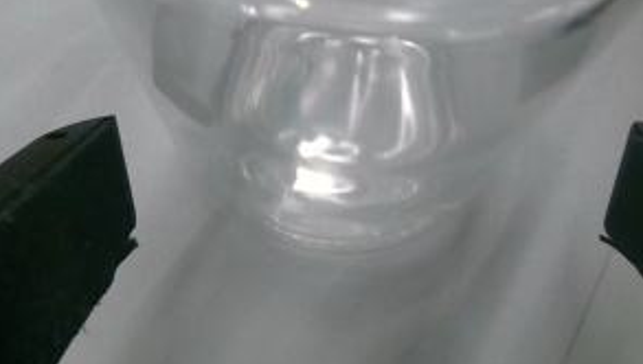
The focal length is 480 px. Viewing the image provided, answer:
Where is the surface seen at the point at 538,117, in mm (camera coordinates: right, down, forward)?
(66, -20, 142)

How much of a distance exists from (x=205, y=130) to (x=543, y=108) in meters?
0.10

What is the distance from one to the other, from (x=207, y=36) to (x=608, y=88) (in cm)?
12.6

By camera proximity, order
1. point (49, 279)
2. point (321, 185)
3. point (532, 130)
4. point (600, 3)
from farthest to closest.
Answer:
point (600, 3)
point (532, 130)
point (321, 185)
point (49, 279)

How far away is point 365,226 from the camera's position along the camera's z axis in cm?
12.8

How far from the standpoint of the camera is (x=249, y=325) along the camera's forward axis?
0.12m

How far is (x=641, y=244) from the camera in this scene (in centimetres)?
6.7

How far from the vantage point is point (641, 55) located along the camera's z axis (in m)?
0.15

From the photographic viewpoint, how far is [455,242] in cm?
12.6

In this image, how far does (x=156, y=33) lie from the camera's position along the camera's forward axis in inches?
5.71

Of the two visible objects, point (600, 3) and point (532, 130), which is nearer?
point (532, 130)

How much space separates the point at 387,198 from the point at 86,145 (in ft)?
0.25

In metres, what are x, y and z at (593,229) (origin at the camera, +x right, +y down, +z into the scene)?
(0.075, 0.013, 0.128)

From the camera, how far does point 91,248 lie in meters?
0.07

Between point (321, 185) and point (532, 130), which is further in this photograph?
point (532, 130)

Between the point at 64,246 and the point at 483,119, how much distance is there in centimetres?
10.9

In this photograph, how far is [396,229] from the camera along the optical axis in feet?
0.42
